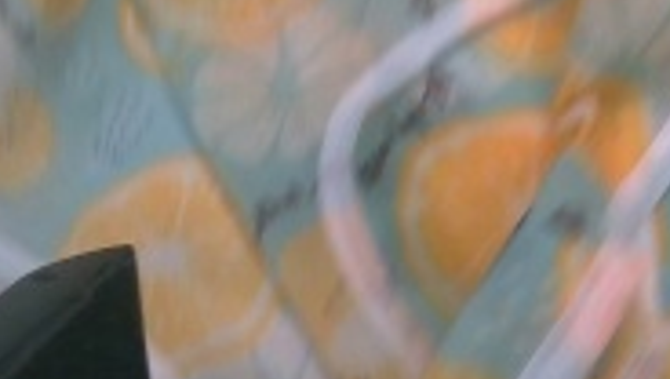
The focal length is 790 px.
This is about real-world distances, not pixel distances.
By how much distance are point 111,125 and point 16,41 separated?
3.2 cm

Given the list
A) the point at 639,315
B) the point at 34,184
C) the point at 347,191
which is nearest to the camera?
the point at 639,315

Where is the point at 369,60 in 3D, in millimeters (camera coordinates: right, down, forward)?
(8, -29, 181)

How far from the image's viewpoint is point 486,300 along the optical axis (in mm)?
149

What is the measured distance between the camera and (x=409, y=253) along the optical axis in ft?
0.52

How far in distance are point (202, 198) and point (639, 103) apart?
3.73 inches

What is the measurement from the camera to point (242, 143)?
17.8cm

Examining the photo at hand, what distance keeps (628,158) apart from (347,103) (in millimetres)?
61

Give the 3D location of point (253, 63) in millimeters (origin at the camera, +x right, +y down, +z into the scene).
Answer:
(-18, -29, 187)

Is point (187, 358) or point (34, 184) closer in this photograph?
point (187, 358)

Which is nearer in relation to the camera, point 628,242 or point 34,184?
point 628,242

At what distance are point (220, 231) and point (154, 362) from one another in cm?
3.0

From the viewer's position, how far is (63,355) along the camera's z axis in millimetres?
78

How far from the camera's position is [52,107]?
7.71 inches

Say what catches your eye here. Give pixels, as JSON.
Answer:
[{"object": "thin white cord", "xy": [573, 326]}]

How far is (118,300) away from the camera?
0.291 feet

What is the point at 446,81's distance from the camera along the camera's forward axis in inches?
6.81

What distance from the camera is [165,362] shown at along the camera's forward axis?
0.16 metres
